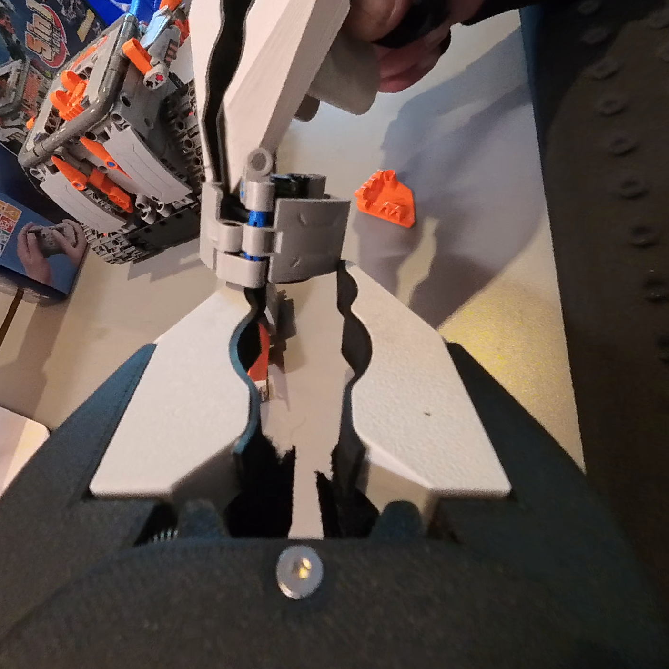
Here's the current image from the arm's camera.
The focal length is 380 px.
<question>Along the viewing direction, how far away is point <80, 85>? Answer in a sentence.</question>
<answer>Looking through the camera, point <80, 85> is about 0.212 metres away.</answer>
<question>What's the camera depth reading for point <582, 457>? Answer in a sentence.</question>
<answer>The camera sees point <582, 457> at a depth of 0.155 metres.</answer>
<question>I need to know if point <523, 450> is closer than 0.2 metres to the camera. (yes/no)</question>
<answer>Yes</answer>
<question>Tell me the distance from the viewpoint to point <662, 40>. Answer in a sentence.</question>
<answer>Point <662, 40> lies at roughly 0.170 metres from the camera.</answer>
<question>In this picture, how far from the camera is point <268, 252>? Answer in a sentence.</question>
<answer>In this image, the depth of point <268, 252> is roughly 0.106 metres.</answer>
